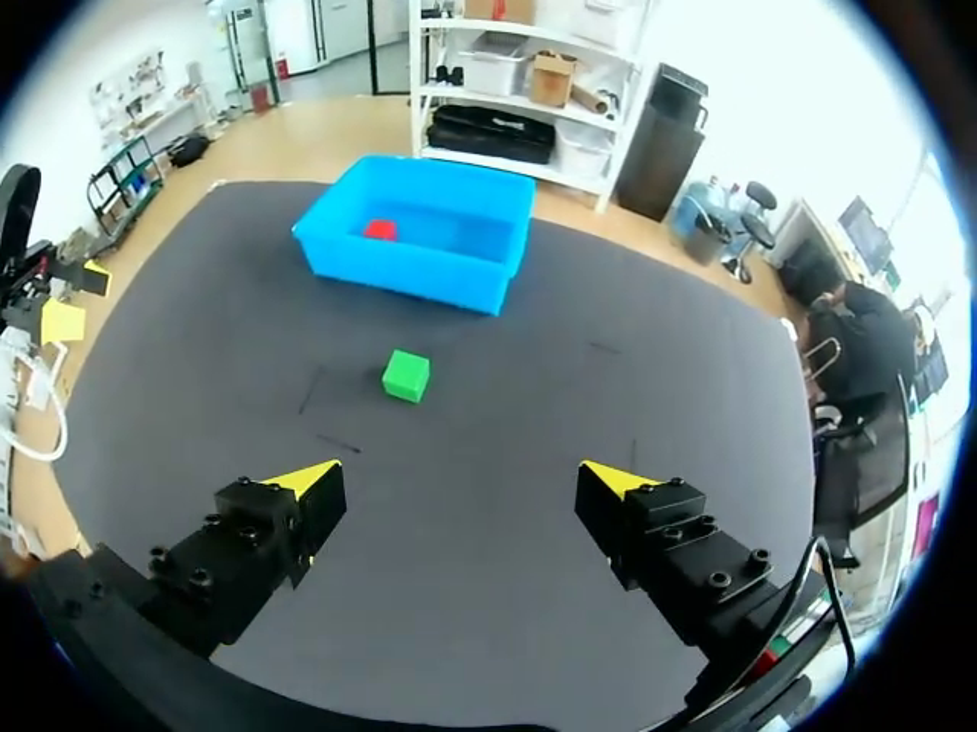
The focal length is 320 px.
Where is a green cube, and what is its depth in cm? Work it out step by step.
Location: (408, 372)
Edge pixels: (399, 396), (413, 354)
Apparent size = √((413 − 399)² + (396 − 354)²) = 44 px
Physical size ≈ 3.6 cm
Distance from the camera = focal length × physical size / apparent size = 320 × 3.6 / 44 = 26.2 cm
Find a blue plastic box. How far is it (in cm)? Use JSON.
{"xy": [460, 214], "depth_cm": 39.5}
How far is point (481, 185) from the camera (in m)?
0.355
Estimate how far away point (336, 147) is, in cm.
184.9
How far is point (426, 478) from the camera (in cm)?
24.5
